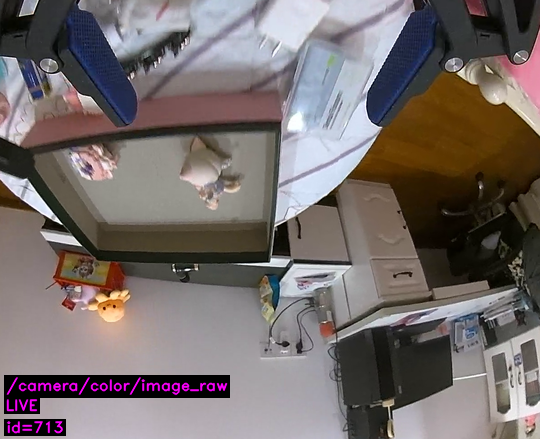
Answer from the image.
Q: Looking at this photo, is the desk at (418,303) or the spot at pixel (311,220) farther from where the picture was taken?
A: The spot at pixel (311,220)
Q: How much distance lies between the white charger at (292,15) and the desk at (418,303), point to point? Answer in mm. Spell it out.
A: One thousand two hundred twenty-three millimetres
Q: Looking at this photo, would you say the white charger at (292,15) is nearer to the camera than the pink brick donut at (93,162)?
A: Yes
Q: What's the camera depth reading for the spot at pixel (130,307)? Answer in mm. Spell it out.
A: One thousand two hundred fifty-two millimetres
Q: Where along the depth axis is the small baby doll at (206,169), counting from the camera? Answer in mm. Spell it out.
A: Two hundred sixty-eight millimetres
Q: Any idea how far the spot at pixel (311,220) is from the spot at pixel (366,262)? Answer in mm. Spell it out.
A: Three hundred fifty-three millimetres
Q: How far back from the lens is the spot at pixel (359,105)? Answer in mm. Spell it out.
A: Two hundred fifty-three millimetres
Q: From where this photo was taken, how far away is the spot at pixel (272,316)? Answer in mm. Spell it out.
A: One thousand two hundred ninety-seven millimetres
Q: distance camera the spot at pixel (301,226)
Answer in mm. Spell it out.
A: One thousand three hundred thirty-one millimetres
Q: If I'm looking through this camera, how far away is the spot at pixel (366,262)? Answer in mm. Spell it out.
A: One thousand one hundred fifty-eight millimetres
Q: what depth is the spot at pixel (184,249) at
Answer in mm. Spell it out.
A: Four hundred two millimetres
